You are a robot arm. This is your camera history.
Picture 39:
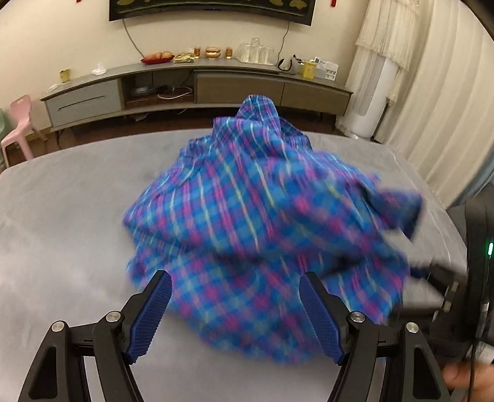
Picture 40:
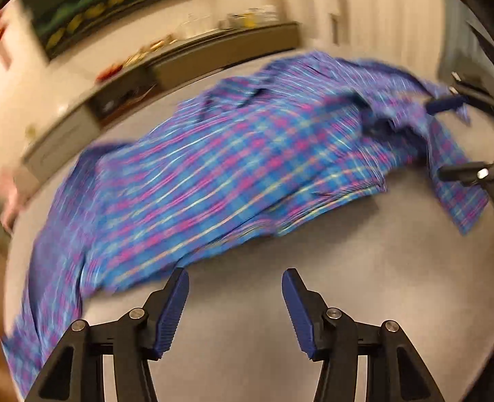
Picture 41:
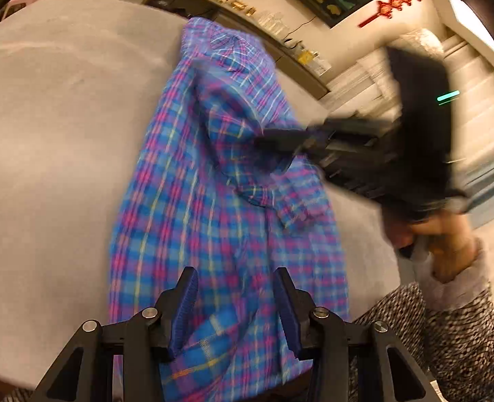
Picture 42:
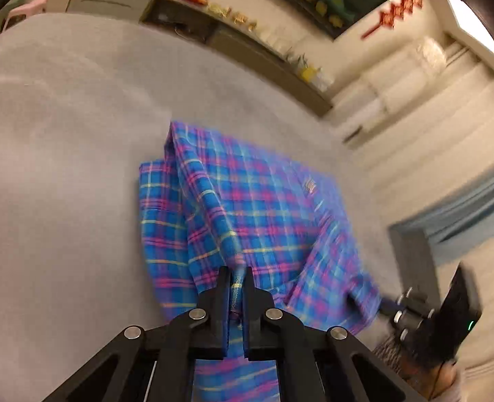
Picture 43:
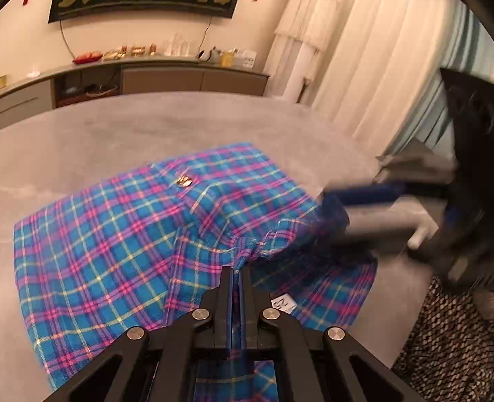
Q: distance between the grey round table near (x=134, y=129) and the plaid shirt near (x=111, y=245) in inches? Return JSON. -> {"estimate_in": 10}
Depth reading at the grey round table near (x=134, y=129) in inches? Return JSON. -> {"estimate_in": 12}
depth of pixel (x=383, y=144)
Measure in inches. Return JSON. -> {"estimate_in": 56}
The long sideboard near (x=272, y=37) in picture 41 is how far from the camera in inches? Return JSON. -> {"estimate_in": 48}
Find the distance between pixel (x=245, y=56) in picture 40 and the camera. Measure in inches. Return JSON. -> {"estimate_in": 51}
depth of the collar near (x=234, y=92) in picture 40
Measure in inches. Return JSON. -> {"estimate_in": 13}
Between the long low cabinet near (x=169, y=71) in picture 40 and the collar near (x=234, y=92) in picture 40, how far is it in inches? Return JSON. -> {"estimate_in": 46}
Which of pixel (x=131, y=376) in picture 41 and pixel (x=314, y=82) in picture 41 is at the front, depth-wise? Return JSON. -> {"estimate": "pixel (x=131, y=376) in picture 41"}
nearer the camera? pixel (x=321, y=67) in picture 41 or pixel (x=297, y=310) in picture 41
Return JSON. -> {"estimate": "pixel (x=297, y=310) in picture 41"}
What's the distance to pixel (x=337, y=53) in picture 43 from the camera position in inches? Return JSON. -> {"estimate_in": 56}
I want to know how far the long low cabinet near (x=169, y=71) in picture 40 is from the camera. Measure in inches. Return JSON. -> {"estimate_in": 45}
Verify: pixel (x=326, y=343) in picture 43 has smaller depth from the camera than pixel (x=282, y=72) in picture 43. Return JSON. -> {"estimate": true}
